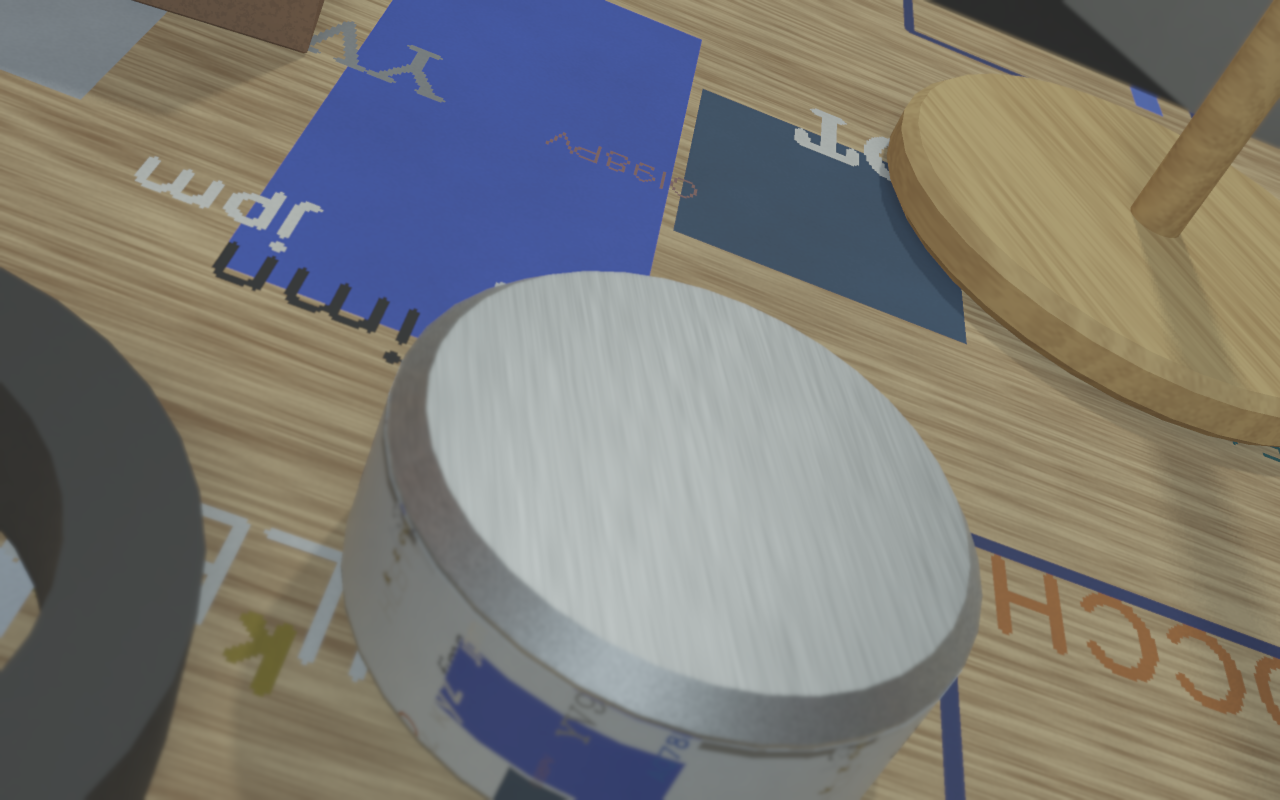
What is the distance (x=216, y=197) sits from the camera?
0.252 metres

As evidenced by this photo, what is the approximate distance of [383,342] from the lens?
9.42 inches

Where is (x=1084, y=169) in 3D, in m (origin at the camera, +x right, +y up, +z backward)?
(0.113, 0.058, -0.362)

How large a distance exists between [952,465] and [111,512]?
0.161 metres

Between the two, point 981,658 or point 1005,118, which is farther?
point 1005,118

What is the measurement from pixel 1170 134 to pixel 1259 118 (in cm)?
7.5

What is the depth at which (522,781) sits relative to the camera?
171 millimetres

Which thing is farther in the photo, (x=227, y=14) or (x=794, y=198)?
(x=794, y=198)

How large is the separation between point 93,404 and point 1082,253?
0.229 metres

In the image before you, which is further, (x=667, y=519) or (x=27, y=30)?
(x=27, y=30)

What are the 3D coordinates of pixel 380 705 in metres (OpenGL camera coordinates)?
(-0.034, -0.040, -0.186)

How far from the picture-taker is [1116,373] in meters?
0.305

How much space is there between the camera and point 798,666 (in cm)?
16.8

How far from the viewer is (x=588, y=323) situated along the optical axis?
203 millimetres

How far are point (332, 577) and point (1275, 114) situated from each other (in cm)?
334.0

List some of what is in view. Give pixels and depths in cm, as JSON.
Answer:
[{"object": "can", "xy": [651, 551], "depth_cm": 17.3}]

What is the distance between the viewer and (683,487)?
18.4 centimetres

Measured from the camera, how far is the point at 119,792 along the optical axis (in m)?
0.147
